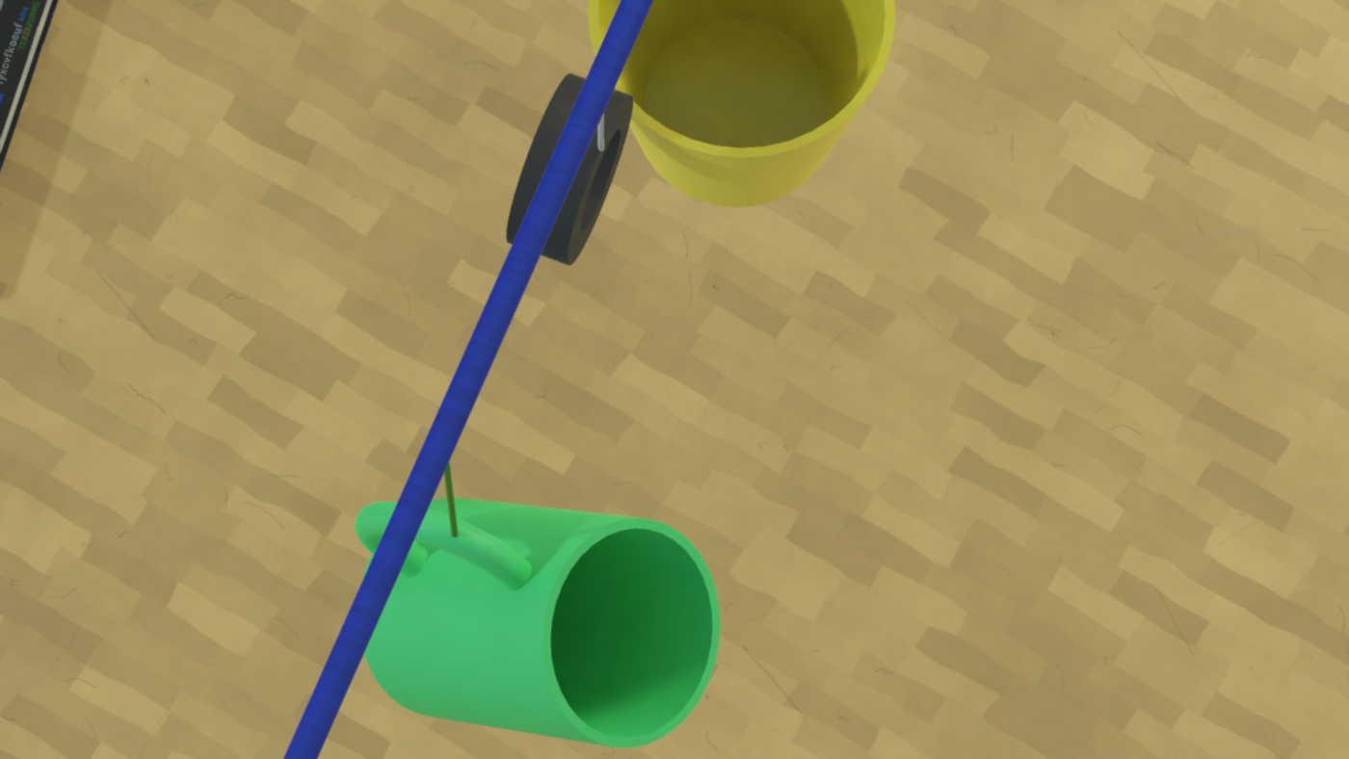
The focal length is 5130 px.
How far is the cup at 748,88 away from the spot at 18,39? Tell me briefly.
0.39 m

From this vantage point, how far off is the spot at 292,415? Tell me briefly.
I'd say 1.86 m.

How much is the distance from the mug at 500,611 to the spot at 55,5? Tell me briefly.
Around 0.50 m.

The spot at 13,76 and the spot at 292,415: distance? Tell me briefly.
Straight line: 0.16 m.

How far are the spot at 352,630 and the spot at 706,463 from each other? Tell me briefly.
About 0.51 m apart.

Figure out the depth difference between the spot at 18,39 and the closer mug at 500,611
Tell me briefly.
Roughly 0.39 m.

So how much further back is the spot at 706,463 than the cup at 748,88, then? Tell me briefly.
Looks like 0.26 m.

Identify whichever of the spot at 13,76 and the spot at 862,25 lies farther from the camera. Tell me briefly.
Looks like the spot at 13,76.

